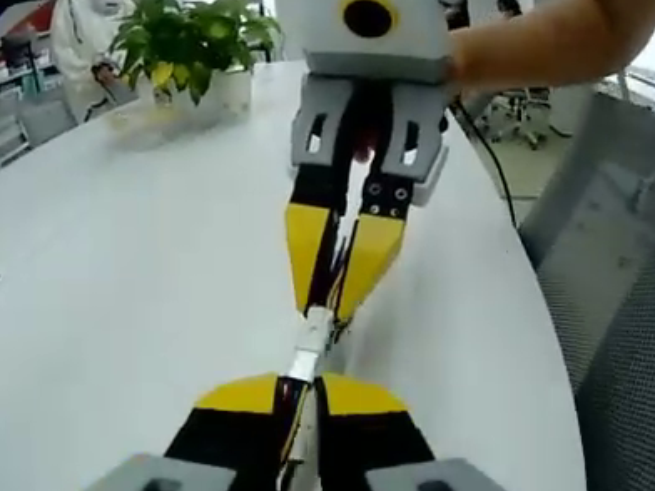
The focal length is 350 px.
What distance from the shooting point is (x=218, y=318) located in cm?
26.8

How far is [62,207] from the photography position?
1.460 feet

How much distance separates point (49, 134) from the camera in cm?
200.1

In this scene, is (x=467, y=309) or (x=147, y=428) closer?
(x=147, y=428)

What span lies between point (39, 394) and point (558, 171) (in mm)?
513

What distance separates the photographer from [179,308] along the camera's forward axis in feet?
0.909

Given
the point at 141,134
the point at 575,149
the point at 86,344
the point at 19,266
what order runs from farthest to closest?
the point at 141,134
the point at 19,266
the point at 575,149
the point at 86,344

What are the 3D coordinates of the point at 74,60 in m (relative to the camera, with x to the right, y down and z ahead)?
(-1.023, -0.726, 1.010)

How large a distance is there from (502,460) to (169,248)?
351 mm

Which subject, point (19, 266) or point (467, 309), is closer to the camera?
point (467, 309)

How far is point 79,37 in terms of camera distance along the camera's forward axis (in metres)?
1.018

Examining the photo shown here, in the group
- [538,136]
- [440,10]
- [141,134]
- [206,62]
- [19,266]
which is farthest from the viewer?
[538,136]

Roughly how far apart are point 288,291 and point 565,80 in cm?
30.9

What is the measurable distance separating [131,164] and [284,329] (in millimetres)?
497

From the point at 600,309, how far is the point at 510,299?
8.2 cm

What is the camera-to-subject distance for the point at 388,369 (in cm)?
22.6

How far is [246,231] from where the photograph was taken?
1.217 feet

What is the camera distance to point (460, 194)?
1.368 ft

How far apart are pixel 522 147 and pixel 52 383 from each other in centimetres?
342.6

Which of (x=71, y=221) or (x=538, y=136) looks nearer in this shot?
(x=71, y=221)

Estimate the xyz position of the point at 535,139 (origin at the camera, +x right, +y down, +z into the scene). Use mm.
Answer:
(1977, -938, 2798)

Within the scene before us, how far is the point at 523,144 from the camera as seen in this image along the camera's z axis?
2.845 metres

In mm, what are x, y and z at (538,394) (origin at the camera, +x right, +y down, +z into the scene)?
(143, 104, 192)
